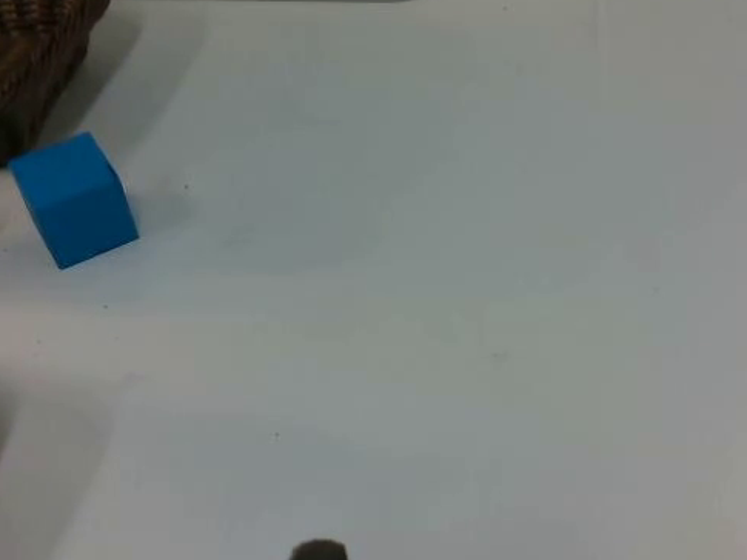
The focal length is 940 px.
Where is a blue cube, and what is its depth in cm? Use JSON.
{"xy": [76, 197], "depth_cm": 52.1}
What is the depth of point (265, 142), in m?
0.62
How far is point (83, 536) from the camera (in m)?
0.43
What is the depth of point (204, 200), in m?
0.58
